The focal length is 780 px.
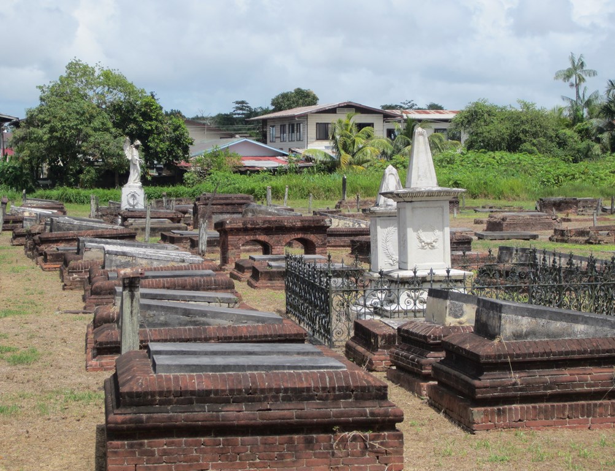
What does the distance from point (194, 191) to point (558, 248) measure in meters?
27.6

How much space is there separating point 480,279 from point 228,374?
7725mm

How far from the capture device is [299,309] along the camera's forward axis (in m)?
11.2

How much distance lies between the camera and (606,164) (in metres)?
47.6

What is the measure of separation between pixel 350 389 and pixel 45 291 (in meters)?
10.6

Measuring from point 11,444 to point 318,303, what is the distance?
16.4 feet

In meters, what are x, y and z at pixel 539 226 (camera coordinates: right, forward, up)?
(8.39, 28.22, 0.32)

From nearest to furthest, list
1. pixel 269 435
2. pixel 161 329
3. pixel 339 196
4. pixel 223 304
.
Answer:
pixel 269 435, pixel 161 329, pixel 223 304, pixel 339 196

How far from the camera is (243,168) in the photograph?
53.8 meters

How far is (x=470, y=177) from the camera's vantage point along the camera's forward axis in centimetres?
4438

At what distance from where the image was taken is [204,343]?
6215 mm

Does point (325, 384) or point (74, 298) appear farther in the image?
point (74, 298)

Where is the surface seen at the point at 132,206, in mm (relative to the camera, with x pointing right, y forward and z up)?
(-6935, 31047, 1134)

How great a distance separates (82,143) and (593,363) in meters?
45.1

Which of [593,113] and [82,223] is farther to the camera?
[593,113]

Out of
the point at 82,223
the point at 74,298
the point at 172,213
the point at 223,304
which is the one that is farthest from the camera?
the point at 172,213

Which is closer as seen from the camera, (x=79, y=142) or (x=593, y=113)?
(x=79, y=142)

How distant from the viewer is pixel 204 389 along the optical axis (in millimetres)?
4891

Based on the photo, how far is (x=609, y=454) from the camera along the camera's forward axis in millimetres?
5641

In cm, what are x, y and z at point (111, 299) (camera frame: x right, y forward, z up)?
(-296, 1180, -97)

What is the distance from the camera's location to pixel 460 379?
248 inches

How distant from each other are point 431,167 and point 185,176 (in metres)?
40.2

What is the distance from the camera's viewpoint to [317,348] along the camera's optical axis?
6.03m
